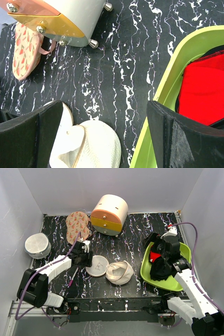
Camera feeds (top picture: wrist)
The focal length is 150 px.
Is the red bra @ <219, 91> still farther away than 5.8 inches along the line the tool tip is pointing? No.
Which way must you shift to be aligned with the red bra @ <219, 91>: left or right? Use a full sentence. Horizontally, the red bra @ <219, 91> is offset from the gripper to the right.
